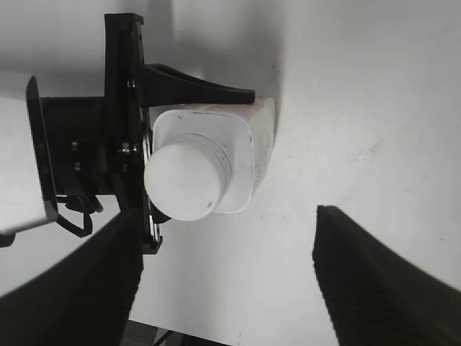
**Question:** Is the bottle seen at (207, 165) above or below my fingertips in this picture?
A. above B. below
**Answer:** A.

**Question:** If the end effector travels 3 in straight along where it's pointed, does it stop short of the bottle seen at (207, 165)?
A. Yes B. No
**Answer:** B.

